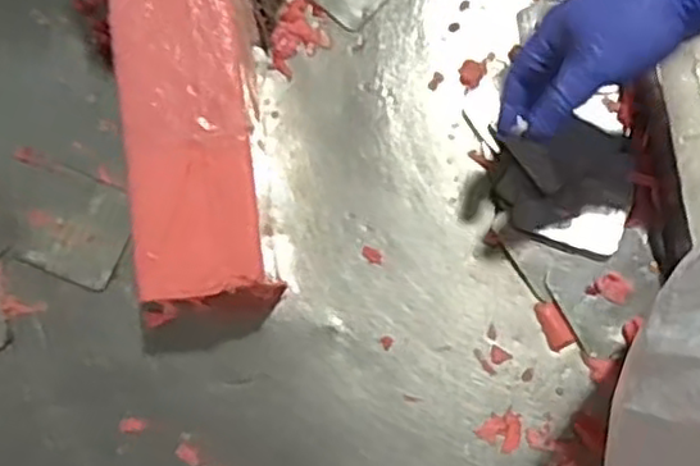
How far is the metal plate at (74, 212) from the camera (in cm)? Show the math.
Endpoints: (6, 183), (129, 234)
Physical span ≈ 10.9 cm
Span in the image = √((129 - 6)² + (234 - 183)²) = 133 px
Focal length ≈ 830 px
Depth = focal length × physical span / span in the image = 830 × 10.9 / 133 = 68.0 cm
